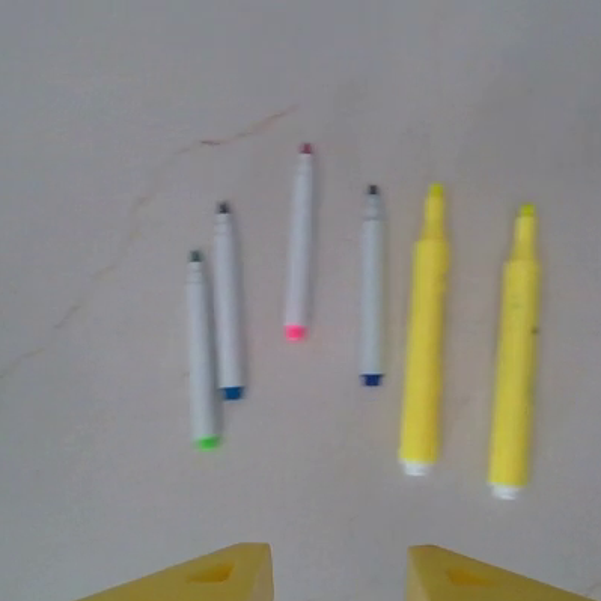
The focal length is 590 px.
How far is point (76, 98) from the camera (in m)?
0.277
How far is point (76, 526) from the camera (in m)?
0.263
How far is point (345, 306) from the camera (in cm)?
26.0
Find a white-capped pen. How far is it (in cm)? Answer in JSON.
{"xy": [372, 229], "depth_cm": 25.6}
